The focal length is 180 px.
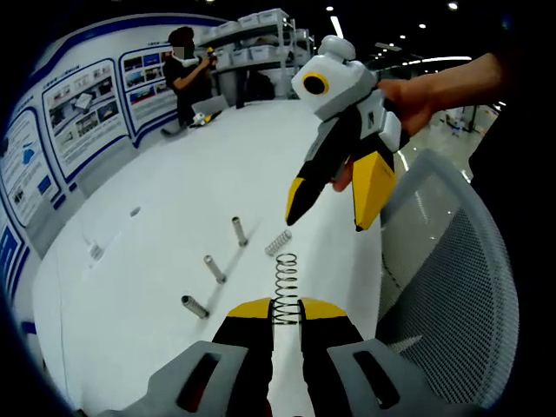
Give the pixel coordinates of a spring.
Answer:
[286, 280]

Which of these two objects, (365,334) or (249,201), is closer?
(365,334)

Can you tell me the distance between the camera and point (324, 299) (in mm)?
225

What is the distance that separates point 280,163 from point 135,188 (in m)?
0.527

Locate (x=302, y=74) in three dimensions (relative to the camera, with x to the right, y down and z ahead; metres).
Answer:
(0.020, -0.135, 0.141)

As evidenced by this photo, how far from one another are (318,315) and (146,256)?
35.6cm

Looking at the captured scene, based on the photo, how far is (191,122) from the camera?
43.53 inches

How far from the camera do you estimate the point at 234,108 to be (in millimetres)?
1410

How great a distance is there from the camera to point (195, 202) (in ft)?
1.318

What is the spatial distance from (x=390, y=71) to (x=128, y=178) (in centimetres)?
610.6

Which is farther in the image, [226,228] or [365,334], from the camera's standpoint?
[226,228]

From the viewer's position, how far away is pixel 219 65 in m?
1.896

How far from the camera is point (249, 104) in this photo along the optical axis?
145.5 cm

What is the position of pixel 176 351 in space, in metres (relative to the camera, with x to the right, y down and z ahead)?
(-0.143, 0.190, 0.166)

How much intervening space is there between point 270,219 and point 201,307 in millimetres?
201

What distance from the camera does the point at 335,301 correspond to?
22.0 centimetres

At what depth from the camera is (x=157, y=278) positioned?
0.254 meters

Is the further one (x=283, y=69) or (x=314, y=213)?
(x=283, y=69)
